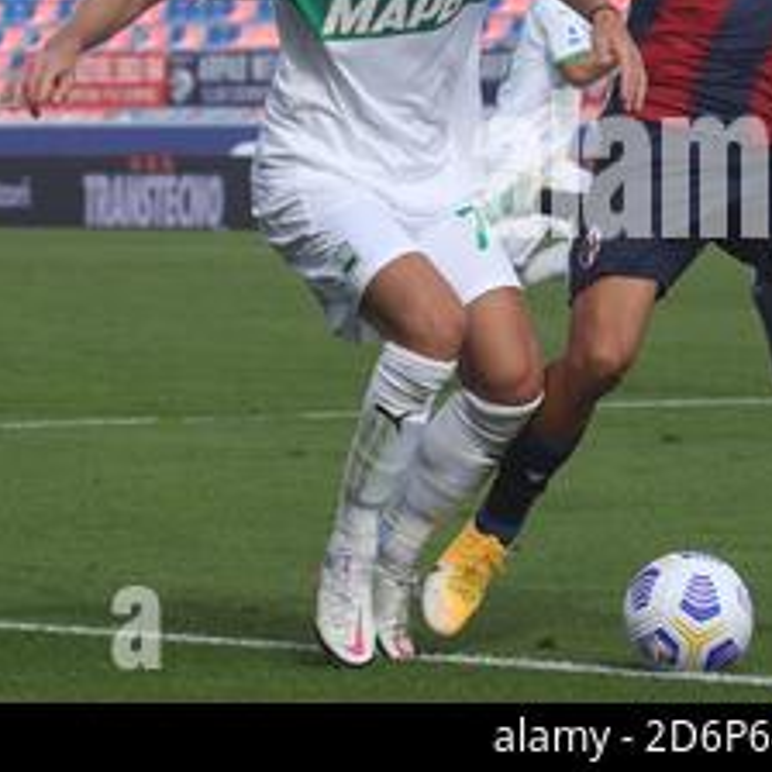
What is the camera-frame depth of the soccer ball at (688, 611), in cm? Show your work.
Opposite edges: (623, 611), (754, 611)
Actual size across the line of sight ≈ 30.6 cm
Size in pixels = 754 - 623 = 131 px
Focal length ≈ 7340 px
Depth = focal length · actual size / size in pixels = 7340 · 30.6 / 131 = 1714.5 cm
